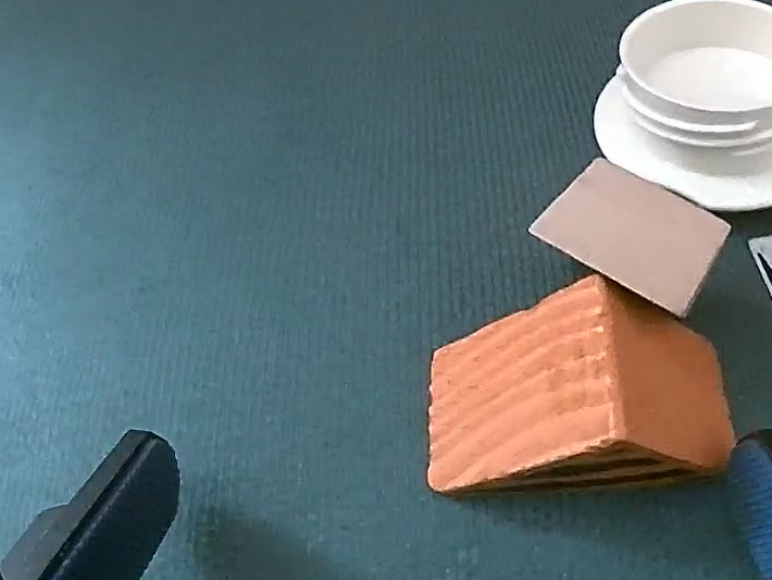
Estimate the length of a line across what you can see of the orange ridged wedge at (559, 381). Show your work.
Physical size ≈ 5.6 cm
Opposite edges: (428, 392), (720, 369)
Apparent size = √((720 − 428)² + (392 − 369)²) = 293 px
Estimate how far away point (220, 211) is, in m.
0.16
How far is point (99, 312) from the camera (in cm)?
13.9
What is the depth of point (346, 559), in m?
0.11
